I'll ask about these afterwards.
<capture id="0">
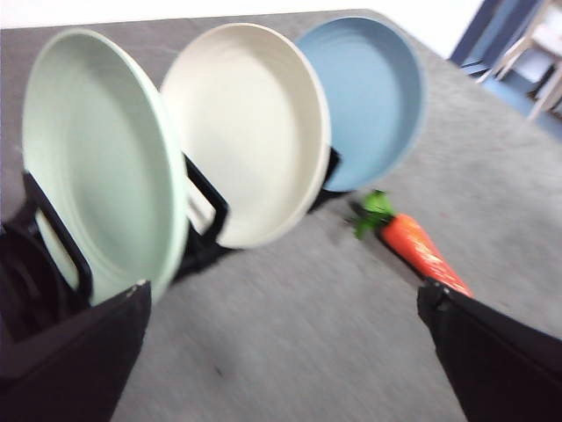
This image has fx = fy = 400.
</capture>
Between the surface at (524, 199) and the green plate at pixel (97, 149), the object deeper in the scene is the surface at (524, 199).
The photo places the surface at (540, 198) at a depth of 661 mm.
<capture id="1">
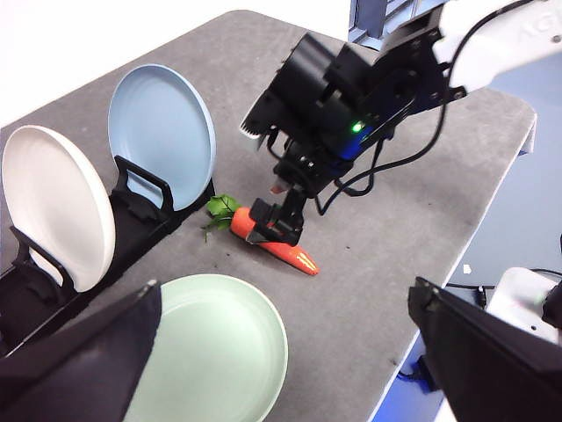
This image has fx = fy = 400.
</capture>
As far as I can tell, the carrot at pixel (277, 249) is 529 mm from the camera.
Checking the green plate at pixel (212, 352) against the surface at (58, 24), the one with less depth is the green plate at pixel (212, 352).
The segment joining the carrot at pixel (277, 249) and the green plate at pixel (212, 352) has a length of 152 mm.
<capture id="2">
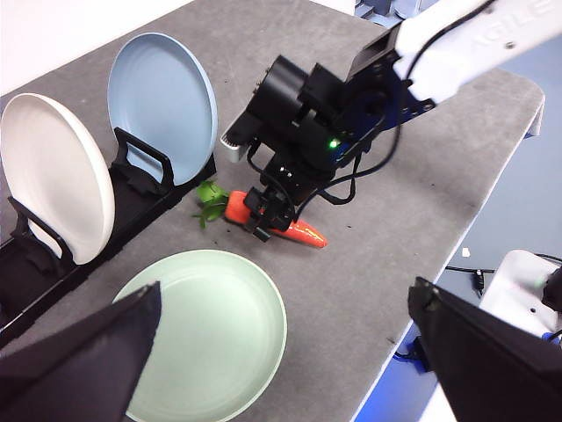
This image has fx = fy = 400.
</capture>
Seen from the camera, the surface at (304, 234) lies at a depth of 513 mm.
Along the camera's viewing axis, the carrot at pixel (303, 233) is 513 mm out.
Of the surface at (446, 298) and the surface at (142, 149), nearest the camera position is the surface at (446, 298).
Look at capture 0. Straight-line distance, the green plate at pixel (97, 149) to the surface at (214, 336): 185 mm.
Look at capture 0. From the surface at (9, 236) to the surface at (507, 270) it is 553 mm.
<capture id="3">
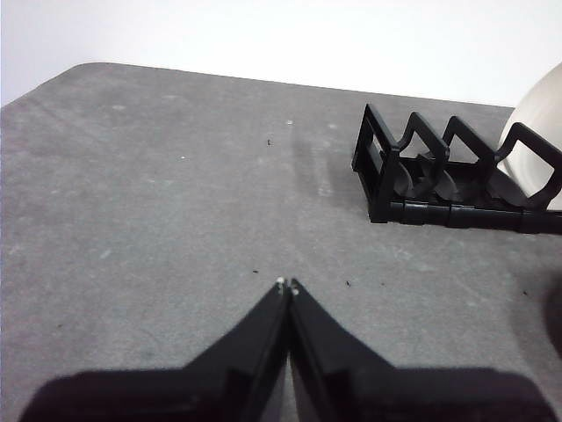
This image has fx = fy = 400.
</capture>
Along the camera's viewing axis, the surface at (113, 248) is 318 mm out.
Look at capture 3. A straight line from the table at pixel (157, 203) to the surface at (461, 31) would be 624 mm long.
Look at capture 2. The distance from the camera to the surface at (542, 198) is 1585 mm.
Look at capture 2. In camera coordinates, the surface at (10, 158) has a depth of 500 mm.
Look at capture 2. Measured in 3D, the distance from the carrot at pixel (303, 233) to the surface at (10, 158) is 379 mm.
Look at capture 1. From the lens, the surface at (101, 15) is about 803 mm away.
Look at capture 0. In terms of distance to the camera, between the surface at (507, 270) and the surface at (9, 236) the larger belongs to the surface at (507, 270).
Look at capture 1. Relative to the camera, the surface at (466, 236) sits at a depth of 568 mm.
